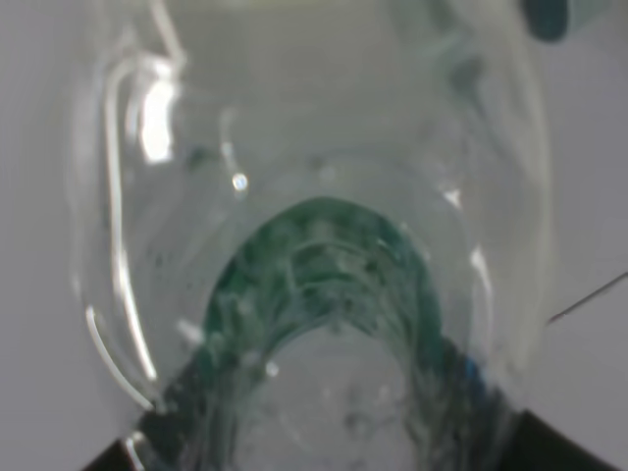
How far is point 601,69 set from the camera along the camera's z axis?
0.41 meters

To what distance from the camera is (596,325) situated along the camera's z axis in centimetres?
48.8

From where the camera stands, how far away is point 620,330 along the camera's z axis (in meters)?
0.48

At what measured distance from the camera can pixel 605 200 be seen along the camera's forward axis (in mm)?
438

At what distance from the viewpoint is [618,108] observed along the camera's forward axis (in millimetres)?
413

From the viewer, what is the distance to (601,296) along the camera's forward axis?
47.8 cm

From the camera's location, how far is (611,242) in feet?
1.48

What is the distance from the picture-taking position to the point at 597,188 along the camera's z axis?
437mm

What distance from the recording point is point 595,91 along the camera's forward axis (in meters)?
0.41
